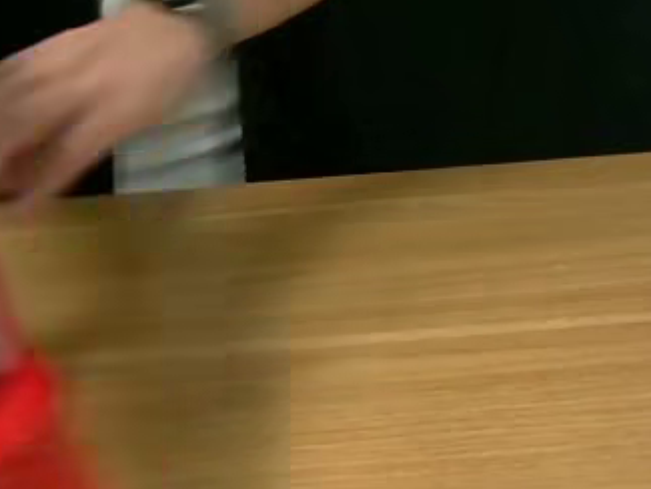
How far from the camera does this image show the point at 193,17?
16.45 inches

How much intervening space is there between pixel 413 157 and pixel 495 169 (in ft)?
0.842

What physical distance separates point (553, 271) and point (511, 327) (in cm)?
6.8

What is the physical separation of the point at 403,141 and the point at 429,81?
7.1cm

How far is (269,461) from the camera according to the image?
1.131 feet

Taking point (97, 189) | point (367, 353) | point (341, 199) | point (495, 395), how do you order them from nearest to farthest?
point (495, 395)
point (367, 353)
point (341, 199)
point (97, 189)

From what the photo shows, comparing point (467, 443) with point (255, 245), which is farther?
point (255, 245)

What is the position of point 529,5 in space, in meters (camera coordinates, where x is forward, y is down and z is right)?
(0.810, -0.248, 0.210)

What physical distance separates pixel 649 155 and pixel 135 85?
0.417 meters

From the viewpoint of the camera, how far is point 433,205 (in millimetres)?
566

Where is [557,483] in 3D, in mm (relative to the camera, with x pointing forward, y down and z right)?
(324, 97, 94)

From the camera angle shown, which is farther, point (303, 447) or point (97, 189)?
point (97, 189)

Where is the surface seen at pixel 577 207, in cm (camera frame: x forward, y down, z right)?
(55.1, -2.6, 17.5)

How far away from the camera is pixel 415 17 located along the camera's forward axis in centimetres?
80.2

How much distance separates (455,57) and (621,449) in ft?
1.851

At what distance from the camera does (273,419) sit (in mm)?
370

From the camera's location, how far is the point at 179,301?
47.1 centimetres

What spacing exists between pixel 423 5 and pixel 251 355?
0.509m

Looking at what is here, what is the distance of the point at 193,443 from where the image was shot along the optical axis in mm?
356

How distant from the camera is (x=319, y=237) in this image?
0.535m

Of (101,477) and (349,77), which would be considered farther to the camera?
(349,77)

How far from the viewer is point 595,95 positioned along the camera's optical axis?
86.2 centimetres

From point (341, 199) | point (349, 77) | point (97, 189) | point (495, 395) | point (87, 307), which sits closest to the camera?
point (495, 395)
